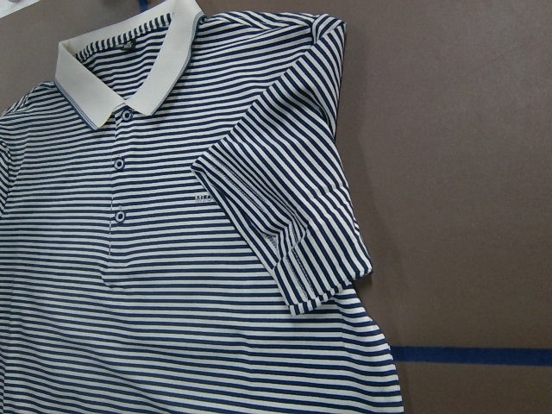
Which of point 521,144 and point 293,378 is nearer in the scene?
point 521,144

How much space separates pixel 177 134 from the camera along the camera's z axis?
0.368m

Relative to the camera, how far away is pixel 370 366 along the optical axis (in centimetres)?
26.1

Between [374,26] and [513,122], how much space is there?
0.128 m

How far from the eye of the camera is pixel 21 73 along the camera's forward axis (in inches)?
18.73

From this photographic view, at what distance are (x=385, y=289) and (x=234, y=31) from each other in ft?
0.851

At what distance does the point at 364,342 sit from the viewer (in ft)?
0.863

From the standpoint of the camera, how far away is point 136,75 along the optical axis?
15.87 inches

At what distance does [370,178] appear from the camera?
11.57 inches

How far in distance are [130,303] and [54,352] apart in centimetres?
10.1

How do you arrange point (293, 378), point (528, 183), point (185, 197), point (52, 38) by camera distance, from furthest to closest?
point (52, 38) → point (185, 197) → point (293, 378) → point (528, 183)

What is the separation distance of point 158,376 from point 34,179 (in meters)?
0.257

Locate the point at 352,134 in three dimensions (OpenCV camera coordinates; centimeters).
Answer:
(5.8, -5.4, 30.6)

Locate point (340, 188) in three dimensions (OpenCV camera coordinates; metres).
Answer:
(0.046, -0.012, 0.288)

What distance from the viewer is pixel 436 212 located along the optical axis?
0.889 feet

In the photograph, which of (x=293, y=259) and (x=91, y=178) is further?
(x=91, y=178)

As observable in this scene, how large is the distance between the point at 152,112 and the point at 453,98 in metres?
0.256

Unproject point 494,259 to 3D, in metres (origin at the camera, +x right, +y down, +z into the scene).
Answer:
(0.138, 0.034, 0.253)

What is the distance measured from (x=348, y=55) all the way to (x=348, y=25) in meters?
0.027

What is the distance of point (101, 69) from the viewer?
1.368ft

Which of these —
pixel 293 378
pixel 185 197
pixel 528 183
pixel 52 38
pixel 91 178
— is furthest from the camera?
pixel 52 38

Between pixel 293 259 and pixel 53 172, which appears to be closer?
pixel 293 259

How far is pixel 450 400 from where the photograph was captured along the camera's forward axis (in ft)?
0.812
